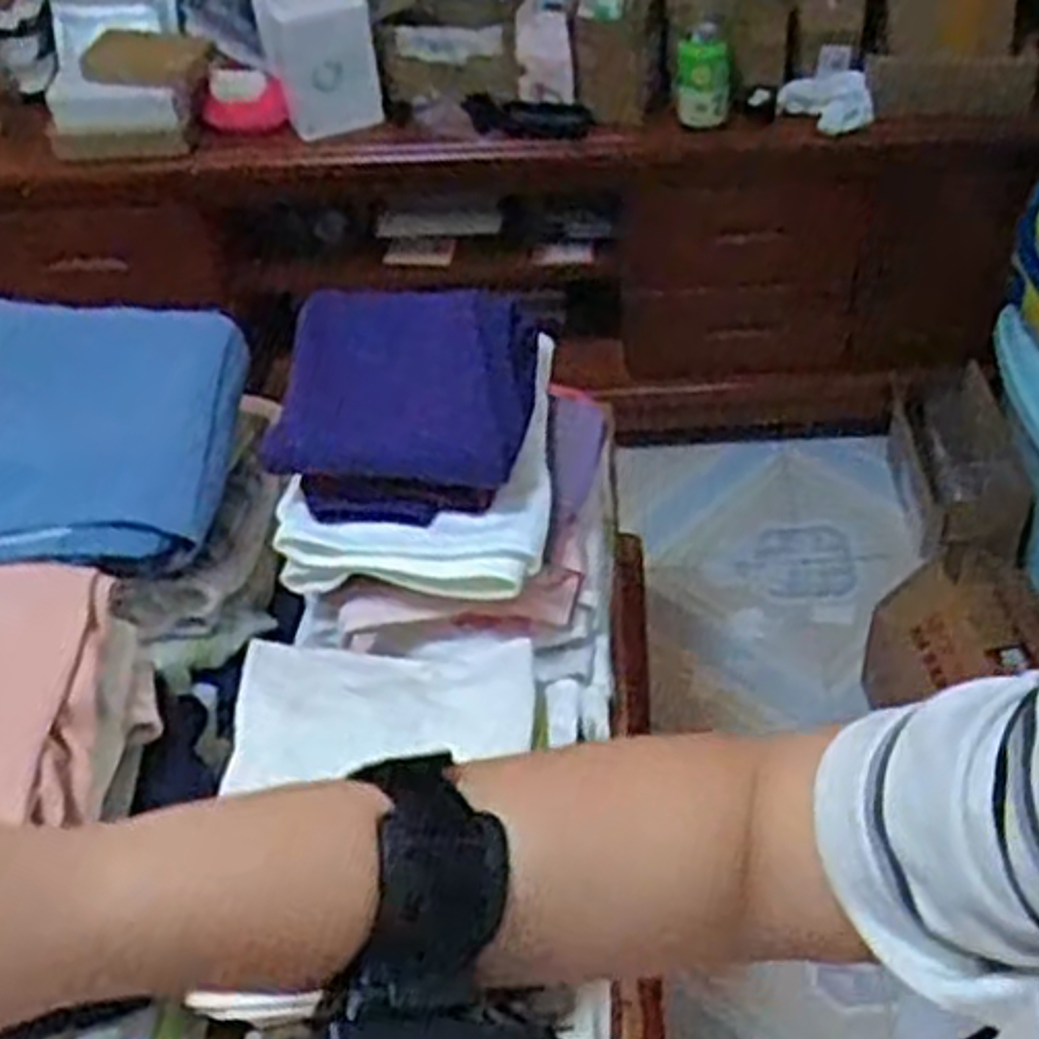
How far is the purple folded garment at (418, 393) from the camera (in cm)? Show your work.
Endpoints: (281, 408), (534, 408)
Physical size ≈ 19.9 cm
Apparent size = 534 - 281 = 253 px
Focal length ≈ 1320 px
Distance from the camera = focal length · physical size / apparent size = 1320 · 19.9 / 253 = 103.8 cm
